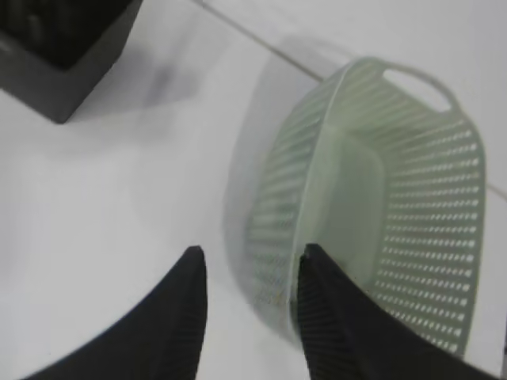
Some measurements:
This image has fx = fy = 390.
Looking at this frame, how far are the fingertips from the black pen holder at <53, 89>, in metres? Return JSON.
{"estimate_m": 0.135}
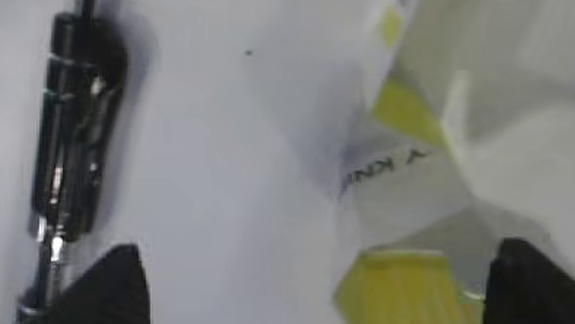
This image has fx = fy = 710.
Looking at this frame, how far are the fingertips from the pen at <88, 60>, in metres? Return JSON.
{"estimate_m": 0.064}
